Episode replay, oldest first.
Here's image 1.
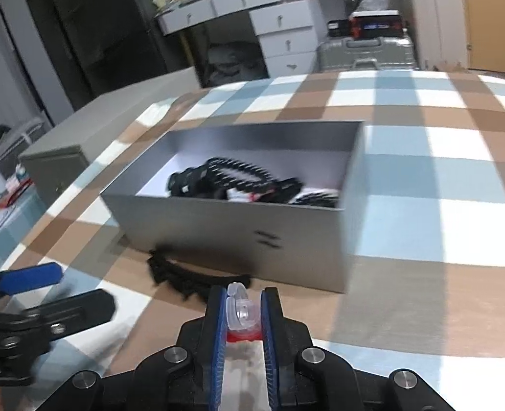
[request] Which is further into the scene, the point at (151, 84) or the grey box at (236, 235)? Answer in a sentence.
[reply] Comparing the grey box at (236, 235) and the point at (151, 84), the more distant object is the point at (151, 84).
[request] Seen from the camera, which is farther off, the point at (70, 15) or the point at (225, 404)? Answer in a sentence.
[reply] When the point at (70, 15) and the point at (225, 404) are compared by camera distance, the farther is the point at (70, 15).
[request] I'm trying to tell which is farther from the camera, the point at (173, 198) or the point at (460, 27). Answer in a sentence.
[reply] Comparing the point at (460, 27) and the point at (173, 198), the more distant object is the point at (460, 27).
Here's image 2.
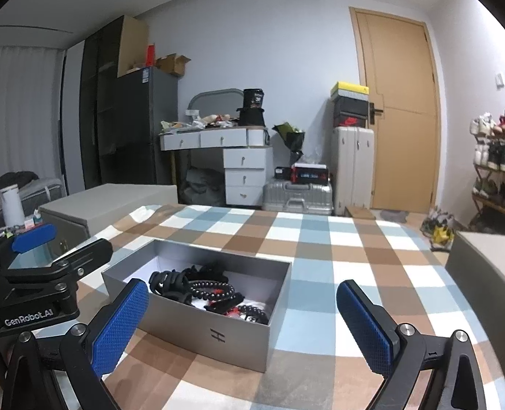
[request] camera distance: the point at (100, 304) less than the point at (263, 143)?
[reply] Yes
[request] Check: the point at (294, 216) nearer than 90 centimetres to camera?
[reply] Yes
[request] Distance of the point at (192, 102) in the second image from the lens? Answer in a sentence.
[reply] From where the picture was taken, the point at (192, 102) in the second image is about 208.9 centimetres away.
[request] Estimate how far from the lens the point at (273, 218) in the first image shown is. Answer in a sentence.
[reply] The point at (273, 218) in the first image shown sits 14.9 centimetres from the camera.
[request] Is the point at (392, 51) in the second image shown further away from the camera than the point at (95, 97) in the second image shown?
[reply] No
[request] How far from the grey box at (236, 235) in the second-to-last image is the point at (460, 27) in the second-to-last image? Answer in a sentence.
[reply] In the real scene, the point at (460, 27) in the second-to-last image and the grey box at (236, 235) in the second-to-last image are separated by 163.5 centimetres, point to point.
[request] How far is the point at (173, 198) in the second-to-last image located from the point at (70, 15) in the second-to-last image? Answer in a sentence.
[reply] A straight line from the point at (173, 198) in the second-to-last image to the point at (70, 15) in the second-to-last image would be 262.8 centimetres long.
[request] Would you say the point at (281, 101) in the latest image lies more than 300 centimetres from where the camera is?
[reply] No
